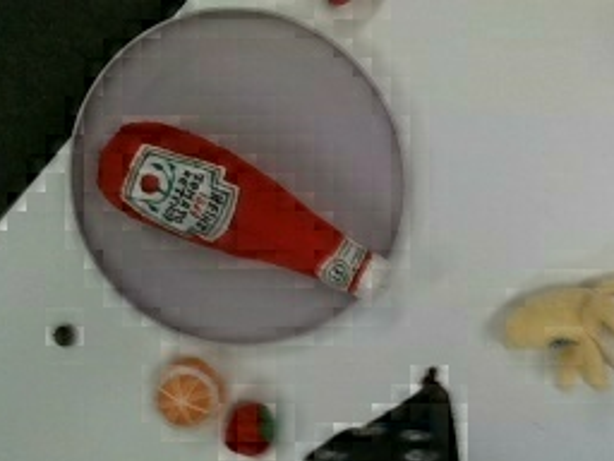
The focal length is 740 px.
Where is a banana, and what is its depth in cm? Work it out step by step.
Pixel: (581, 325)
Endpoints: (574, 282), (595, 388)
Size in pixels = √((595 − 574)² + (388 − 282)²) = 108 px
Real size ≈ 8.5 cm
Depth = focal length × real size ÷ size in pixels = 740 × 8.5 ÷ 108 = 58.2 cm
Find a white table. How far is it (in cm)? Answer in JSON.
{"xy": [612, 145], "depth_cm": 60.0}
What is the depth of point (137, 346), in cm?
57.9
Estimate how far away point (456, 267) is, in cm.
58.9
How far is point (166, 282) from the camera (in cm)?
57.4
